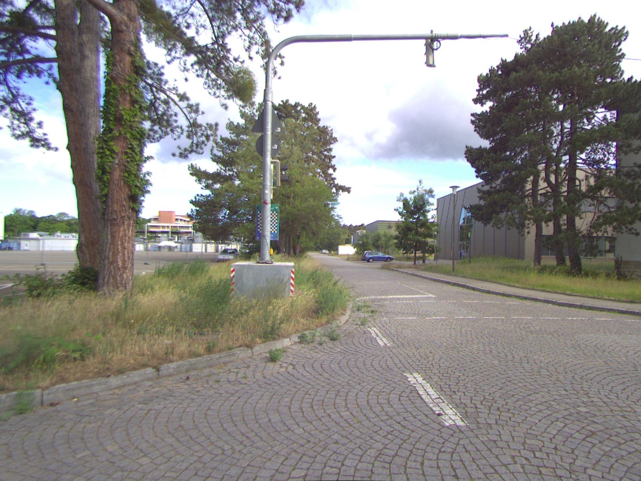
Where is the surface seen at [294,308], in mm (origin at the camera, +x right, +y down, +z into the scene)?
(-486, 1225, 7458)

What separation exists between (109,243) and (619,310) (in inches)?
539

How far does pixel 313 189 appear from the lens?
39066mm

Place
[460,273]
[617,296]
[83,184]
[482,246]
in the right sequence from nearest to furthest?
1. [83,184]
2. [617,296]
3. [460,273]
4. [482,246]

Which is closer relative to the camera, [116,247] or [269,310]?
[269,310]

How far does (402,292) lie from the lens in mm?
13647

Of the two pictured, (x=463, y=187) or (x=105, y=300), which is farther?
(x=463, y=187)

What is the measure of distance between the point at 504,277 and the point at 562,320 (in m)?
10.3

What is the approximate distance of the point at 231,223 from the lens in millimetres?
44519

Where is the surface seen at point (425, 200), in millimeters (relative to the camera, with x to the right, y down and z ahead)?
(9700, -3549, 35695)

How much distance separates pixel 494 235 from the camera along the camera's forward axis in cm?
4547

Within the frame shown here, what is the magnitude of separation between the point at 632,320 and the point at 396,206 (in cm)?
3011

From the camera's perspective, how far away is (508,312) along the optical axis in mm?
9312

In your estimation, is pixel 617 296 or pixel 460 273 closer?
pixel 617 296

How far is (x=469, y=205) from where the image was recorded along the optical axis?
2993cm

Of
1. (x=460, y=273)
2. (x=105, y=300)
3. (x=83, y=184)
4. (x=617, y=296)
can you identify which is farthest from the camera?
(x=460, y=273)

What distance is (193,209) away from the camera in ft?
151

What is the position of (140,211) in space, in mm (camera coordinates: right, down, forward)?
(-4100, -630, 9322)

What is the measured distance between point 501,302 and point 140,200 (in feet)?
33.4

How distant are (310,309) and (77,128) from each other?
660 cm

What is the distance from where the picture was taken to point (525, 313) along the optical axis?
930cm

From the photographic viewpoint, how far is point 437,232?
36.4 meters

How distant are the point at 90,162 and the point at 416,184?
102 feet
